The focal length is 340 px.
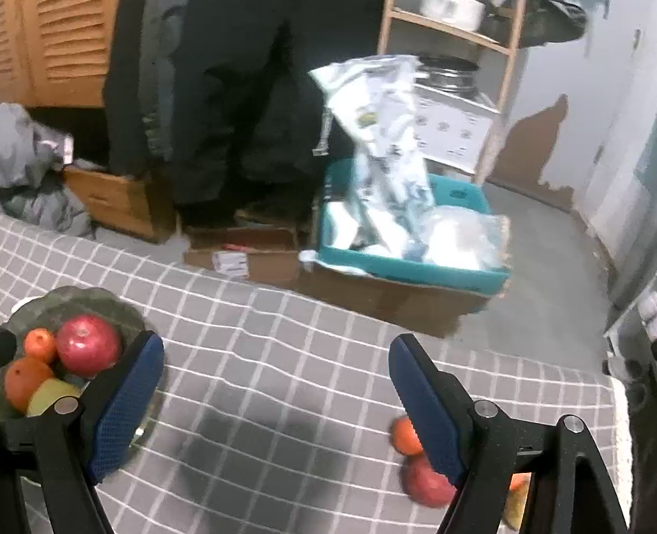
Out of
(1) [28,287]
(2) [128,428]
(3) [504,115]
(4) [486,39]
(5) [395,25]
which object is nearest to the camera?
(2) [128,428]

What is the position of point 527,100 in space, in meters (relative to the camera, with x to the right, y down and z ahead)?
(0.963, -0.738, 1.265)

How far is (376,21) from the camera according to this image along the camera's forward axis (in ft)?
2.032

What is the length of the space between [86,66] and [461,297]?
0.940m

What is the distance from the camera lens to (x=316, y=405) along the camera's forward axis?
0.340 m

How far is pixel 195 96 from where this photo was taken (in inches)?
18.08

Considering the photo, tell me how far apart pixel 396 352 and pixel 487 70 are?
1064 millimetres

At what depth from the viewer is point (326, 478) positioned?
292mm

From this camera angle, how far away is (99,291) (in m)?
0.334

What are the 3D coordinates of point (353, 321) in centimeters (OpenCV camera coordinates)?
(3.1, 6.4, 40.2)

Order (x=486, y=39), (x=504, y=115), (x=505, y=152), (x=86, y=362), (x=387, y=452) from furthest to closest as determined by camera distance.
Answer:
(x=505, y=152) > (x=504, y=115) > (x=486, y=39) > (x=387, y=452) > (x=86, y=362)

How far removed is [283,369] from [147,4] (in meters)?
0.608

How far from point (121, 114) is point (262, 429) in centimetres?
61.5

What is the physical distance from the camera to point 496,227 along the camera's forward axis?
1.717 feet

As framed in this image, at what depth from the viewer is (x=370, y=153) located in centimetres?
52.2

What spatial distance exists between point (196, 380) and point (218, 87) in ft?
1.392

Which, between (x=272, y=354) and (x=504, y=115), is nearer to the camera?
(x=272, y=354)

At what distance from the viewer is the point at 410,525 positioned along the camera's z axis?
270mm

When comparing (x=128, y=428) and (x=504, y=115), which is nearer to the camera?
(x=128, y=428)

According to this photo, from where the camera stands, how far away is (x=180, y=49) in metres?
0.428

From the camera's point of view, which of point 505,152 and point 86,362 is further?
point 505,152

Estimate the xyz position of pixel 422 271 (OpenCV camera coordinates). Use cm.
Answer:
(15.5, 0.9, 54.9)

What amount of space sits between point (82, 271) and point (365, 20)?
2.301 feet
